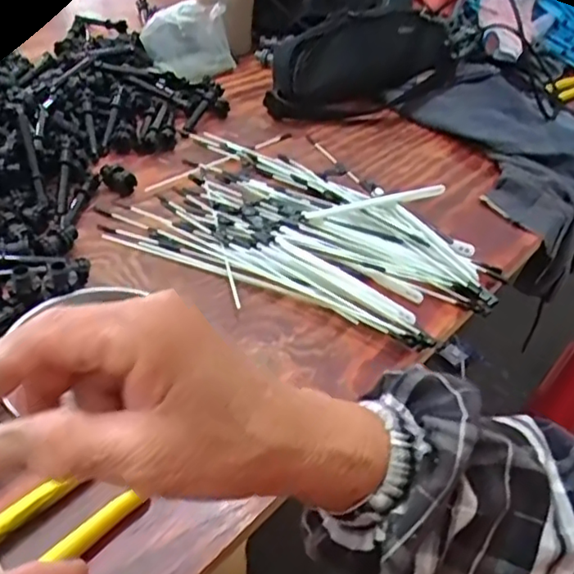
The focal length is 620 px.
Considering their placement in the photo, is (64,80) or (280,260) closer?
(280,260)

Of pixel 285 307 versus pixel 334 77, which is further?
pixel 334 77

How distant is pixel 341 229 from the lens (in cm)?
58.6

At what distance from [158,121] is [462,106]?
15.25 inches

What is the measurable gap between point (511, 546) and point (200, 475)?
5.43 inches

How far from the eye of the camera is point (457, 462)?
0.242 m

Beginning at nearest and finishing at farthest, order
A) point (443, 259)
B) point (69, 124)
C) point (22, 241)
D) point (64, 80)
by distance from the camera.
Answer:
point (22, 241), point (443, 259), point (69, 124), point (64, 80)

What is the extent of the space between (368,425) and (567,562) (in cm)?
9.6

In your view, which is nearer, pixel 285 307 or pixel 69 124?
pixel 285 307

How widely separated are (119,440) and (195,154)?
49.9cm

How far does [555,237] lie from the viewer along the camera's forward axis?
64.9 cm

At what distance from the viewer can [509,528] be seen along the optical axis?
0.265 meters

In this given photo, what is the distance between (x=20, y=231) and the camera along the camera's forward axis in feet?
1.701

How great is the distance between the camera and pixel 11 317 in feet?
1.484

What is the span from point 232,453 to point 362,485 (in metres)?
0.060

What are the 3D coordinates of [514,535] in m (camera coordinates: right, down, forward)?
(0.096, 0.105, 0.262)

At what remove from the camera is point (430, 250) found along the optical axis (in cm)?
56.4

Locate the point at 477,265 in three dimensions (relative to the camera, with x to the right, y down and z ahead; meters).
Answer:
(0.179, -0.020, 0.579)

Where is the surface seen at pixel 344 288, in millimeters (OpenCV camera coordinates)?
(47, 1, 507)

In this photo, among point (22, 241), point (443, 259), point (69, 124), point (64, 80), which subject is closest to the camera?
point (22, 241)

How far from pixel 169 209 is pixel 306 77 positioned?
28.7 centimetres

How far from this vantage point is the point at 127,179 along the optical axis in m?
0.603

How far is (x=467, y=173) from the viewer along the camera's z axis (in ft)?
2.385
